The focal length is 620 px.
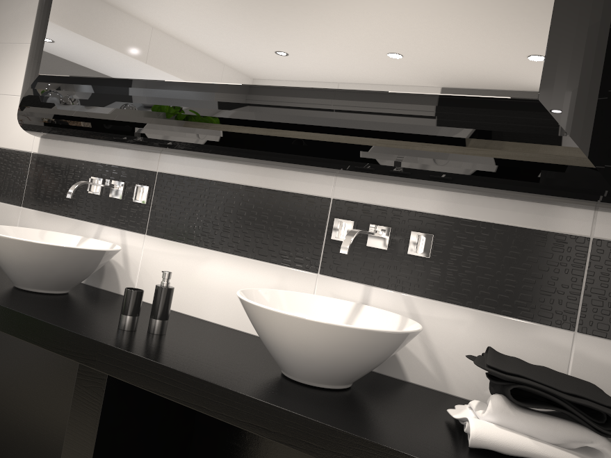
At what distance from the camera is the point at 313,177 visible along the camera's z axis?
227cm

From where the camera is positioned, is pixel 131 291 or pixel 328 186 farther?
pixel 328 186

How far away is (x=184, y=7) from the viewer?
2.30 metres

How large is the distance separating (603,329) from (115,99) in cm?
192

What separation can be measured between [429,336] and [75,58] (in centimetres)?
183

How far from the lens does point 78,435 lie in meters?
1.84

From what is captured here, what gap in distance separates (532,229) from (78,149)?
6.79ft

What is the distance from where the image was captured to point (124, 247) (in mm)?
2700

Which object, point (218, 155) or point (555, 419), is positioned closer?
point (555, 419)

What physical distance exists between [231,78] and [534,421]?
1.44 meters

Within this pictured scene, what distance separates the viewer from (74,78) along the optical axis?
257 cm

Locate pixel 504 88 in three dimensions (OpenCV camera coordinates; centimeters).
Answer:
(55, -39, 171)

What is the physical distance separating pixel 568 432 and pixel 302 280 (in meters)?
1.06

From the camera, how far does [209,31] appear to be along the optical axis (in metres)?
2.23

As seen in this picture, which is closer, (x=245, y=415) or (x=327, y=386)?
(x=245, y=415)

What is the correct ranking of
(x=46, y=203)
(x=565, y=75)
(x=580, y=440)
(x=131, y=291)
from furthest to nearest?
1. (x=46, y=203)
2. (x=131, y=291)
3. (x=565, y=75)
4. (x=580, y=440)

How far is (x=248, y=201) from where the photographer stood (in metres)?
2.40

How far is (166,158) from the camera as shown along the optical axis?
2627 millimetres

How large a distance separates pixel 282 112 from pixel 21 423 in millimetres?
1780

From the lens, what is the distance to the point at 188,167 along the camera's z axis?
2.57 metres

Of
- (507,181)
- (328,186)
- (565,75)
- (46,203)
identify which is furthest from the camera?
(46,203)

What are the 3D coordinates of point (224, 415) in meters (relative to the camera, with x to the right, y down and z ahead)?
(-0.21, 0.48, 1.59)

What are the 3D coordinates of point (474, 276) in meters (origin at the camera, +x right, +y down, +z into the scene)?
(0.53, 0.15, 1.97)
